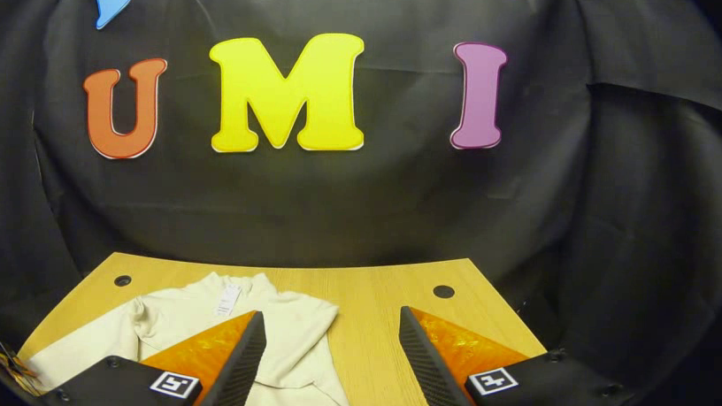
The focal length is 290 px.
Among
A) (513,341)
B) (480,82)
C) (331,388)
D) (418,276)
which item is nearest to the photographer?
(331,388)

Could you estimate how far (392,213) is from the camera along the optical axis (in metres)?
0.743

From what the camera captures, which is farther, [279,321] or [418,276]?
[418,276]

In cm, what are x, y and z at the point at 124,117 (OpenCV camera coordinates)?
(-63.7, -25.8, 52.6)

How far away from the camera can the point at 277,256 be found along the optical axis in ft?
2.467

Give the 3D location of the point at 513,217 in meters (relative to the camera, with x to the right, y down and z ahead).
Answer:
(0.485, 0.056, 0.798)

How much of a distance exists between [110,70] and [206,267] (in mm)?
726

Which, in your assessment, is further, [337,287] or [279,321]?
[337,287]

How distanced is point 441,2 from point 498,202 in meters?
0.665

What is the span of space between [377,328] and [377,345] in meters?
0.054

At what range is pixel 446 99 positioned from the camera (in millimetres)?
631

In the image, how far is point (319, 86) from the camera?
585mm

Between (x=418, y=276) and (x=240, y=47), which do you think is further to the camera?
(x=418, y=276)

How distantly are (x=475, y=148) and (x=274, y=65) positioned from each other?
0.558m

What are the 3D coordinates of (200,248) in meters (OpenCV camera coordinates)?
(-0.461, 0.159, 0.711)

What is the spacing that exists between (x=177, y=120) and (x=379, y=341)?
2.449ft

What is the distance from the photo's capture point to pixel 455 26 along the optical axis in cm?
56.4

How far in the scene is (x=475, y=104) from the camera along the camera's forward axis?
0.643m

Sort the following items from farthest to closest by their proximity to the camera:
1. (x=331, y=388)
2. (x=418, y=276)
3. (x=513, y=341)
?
(x=418, y=276) > (x=513, y=341) > (x=331, y=388)

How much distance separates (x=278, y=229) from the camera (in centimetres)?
71.8

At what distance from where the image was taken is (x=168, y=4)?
429mm

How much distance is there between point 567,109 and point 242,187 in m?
0.996

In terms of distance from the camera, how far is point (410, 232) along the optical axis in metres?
0.778
